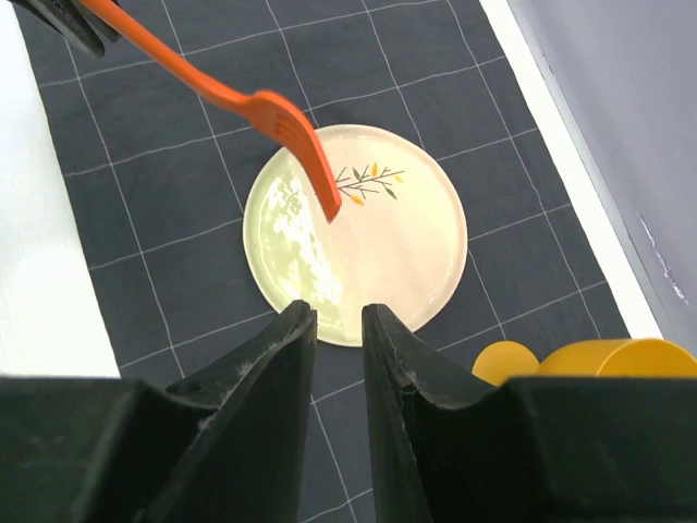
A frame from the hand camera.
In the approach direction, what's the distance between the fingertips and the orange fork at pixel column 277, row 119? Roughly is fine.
5 centimeters ahead.
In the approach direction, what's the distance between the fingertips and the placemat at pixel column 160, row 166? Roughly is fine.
23 centimeters ahead.
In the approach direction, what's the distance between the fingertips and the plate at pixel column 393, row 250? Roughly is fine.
19 centimeters ahead.
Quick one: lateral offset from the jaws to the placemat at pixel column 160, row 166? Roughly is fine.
For the placemat at pixel column 160, row 166: 17 centimeters left.
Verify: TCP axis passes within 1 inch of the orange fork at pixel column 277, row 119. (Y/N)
N
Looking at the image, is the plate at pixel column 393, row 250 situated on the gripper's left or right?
The plate at pixel column 393, row 250? right.
